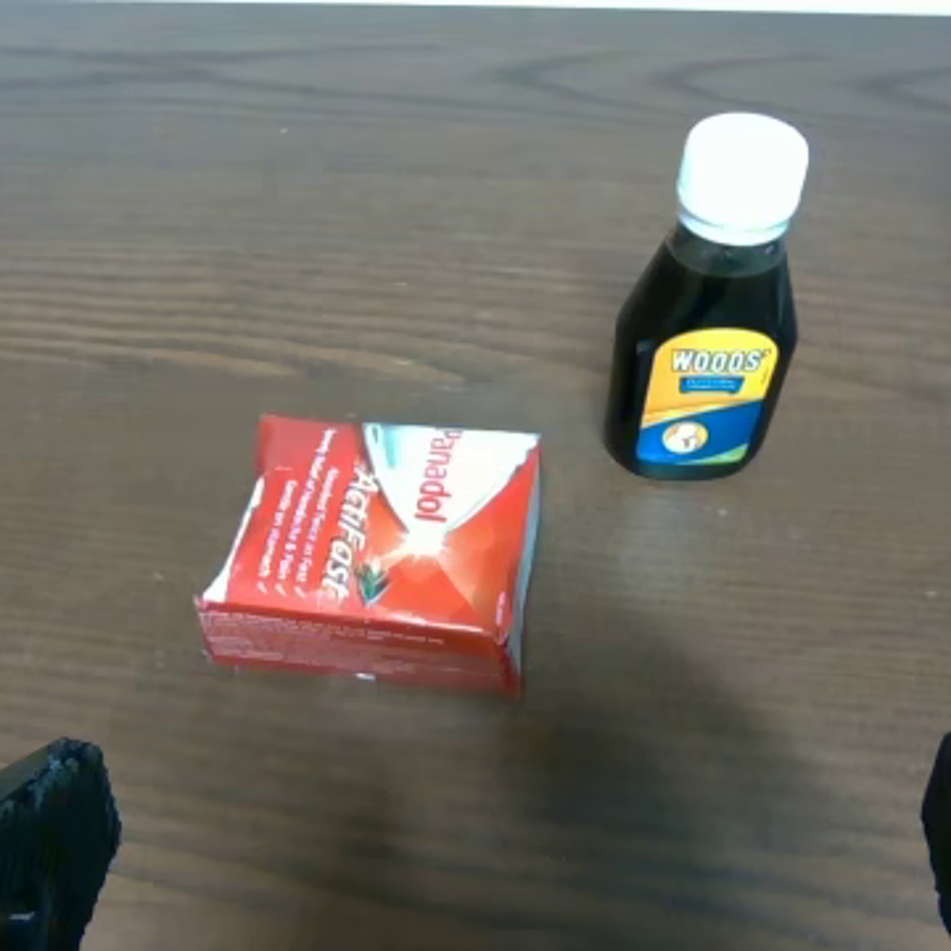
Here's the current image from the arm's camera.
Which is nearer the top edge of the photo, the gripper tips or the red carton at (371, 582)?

The red carton at (371, 582).

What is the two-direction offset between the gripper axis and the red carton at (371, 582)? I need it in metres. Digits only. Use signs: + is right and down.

(-0.032, 0.048)

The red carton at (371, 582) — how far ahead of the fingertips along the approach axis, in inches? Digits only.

4.5

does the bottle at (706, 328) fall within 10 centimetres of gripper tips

No.

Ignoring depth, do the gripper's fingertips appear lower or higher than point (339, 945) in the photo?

Higher.

